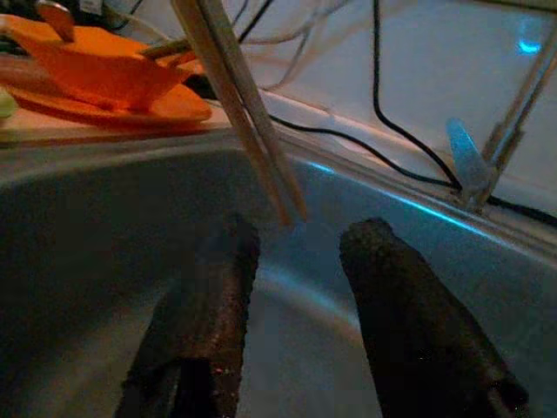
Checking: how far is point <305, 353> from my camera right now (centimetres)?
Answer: 36.8
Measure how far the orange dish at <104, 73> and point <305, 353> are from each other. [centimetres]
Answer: 33.8
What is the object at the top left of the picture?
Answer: An orange bowl on a plate
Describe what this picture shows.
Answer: Two dark gripper fingers reach into a metal sink toward a pair of thin wooden sticks, with orange dishes on the counter and cables along the wall behind.
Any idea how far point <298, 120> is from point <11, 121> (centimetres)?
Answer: 33.2
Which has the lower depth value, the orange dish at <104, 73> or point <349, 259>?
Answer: point <349, 259>
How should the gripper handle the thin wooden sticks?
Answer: Close the fingers gently around both sticks and lift them slowly so they don't slip or snap.
